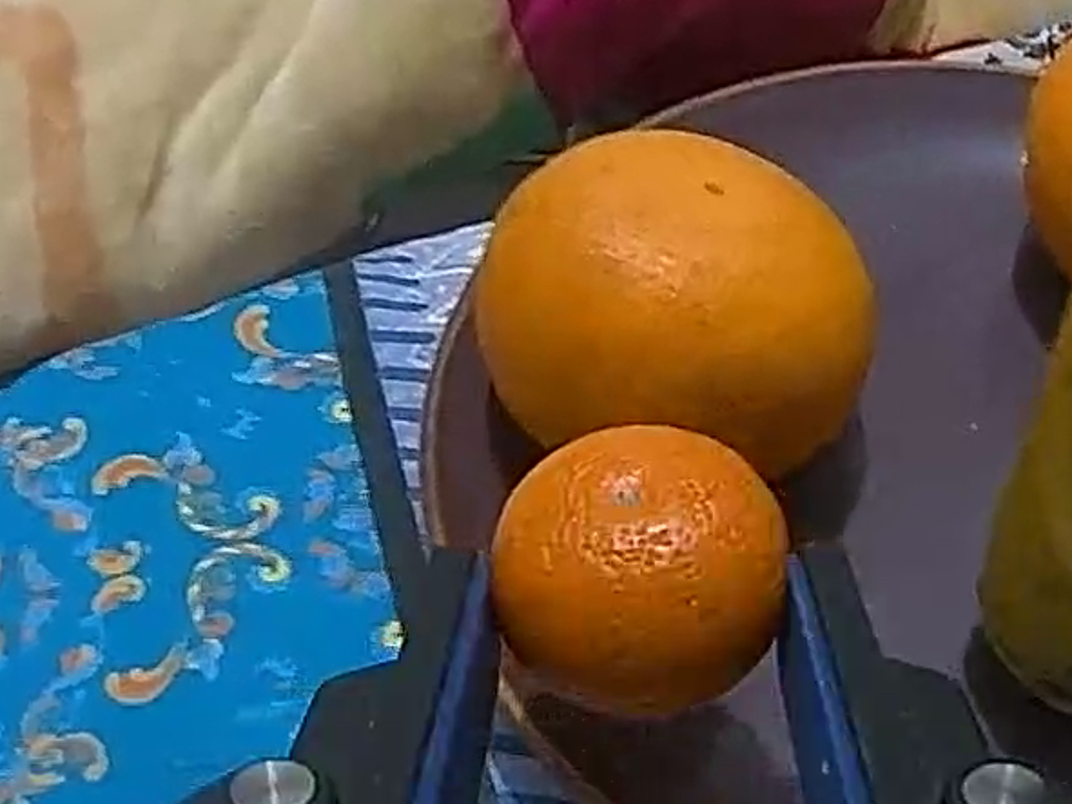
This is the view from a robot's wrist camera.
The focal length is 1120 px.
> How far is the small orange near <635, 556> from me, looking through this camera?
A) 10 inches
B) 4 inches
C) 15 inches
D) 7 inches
B
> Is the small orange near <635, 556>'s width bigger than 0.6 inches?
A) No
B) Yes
B
